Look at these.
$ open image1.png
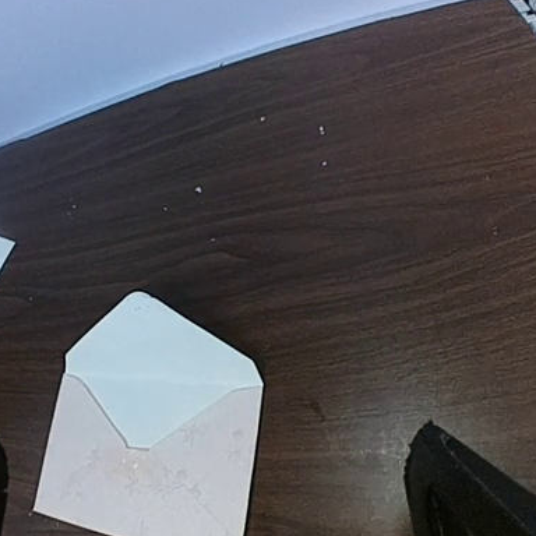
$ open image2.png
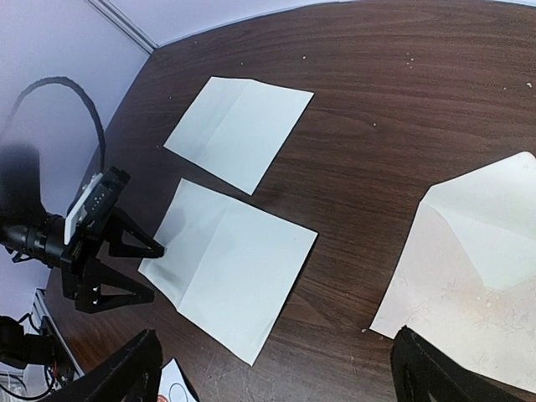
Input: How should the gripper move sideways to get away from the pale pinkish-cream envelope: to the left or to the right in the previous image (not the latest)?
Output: Right
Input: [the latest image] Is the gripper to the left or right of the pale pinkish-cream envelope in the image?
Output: Left
